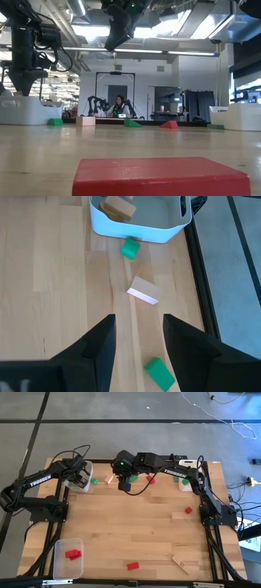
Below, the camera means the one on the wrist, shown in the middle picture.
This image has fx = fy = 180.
the pale block near (142, 290) offset left or right of the fingertips - Right: 2.2 centimetres
forward reach from fingertips to the pale block near (142, 290) - 21.8 centimetres
